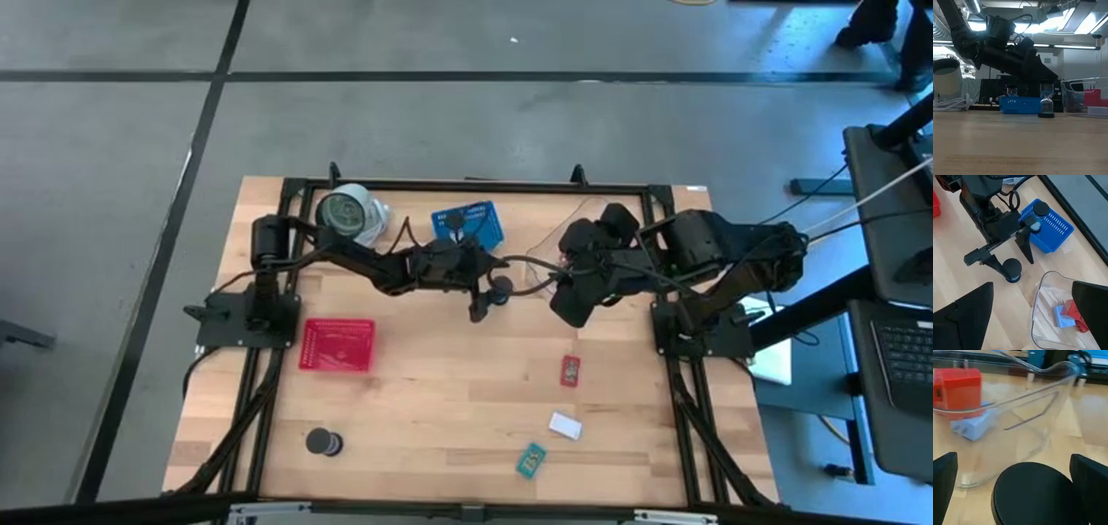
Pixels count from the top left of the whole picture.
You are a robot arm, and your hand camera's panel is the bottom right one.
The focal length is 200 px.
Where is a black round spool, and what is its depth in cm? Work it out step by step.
Pixel: (1032, 495)
Endpoints: (991, 498), (1080, 498)
Apparent span = 1080 - 991 = 89 px
Real span ≈ 4.3 cm
Depth = focal length * real span / apparent span = 200 * 4.3 / 89 = 9.7 cm
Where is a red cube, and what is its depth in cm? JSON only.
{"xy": [957, 389], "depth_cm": 23.2}
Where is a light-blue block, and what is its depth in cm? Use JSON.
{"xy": [971, 426], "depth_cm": 25.9}
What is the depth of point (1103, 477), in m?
0.08
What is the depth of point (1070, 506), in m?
0.09
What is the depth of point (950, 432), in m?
0.28
